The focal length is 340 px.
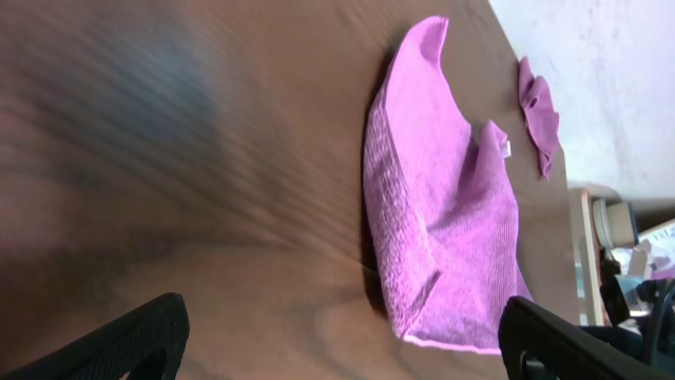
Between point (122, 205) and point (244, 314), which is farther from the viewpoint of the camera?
point (244, 314)

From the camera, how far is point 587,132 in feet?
3.166

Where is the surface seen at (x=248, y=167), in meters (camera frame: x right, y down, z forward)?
(-0.050, -0.013, 0.188)

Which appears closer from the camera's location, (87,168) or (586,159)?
(87,168)

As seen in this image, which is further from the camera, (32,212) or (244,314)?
(244,314)

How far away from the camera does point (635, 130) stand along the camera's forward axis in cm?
92.3

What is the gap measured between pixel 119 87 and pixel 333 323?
17.4cm

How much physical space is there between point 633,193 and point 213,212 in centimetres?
154.8

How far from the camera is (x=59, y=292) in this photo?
0.400ft

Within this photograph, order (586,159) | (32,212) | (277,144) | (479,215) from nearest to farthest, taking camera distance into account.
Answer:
1. (32,212)
2. (277,144)
3. (479,215)
4. (586,159)

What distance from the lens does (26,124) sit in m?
0.121

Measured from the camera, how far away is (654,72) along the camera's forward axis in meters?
0.746

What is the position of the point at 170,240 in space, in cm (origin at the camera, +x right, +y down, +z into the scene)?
(-7.6, 2.2, 15.2)

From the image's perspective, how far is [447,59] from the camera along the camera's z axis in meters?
0.420

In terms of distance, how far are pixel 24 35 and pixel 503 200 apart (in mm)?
360

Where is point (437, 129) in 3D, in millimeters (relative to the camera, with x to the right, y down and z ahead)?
(100, -63, 351)

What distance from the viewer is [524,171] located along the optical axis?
2.028 ft

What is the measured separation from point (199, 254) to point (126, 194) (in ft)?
0.136

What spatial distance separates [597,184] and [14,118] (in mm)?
1509

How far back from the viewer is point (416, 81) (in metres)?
0.324

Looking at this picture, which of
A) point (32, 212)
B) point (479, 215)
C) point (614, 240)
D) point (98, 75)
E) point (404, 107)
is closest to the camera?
point (32, 212)

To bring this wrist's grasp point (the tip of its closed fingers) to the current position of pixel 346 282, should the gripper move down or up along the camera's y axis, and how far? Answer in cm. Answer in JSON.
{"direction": "down", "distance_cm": 2.9}

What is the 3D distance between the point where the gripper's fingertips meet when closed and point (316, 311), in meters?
0.123

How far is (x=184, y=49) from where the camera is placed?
169mm

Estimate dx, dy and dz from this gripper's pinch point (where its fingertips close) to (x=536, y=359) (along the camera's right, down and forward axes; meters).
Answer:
(0.046, 0.005, -0.017)

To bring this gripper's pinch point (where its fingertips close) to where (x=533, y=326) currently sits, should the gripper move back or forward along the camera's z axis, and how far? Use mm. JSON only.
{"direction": "back", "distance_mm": 17}

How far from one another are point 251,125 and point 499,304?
11.40 inches
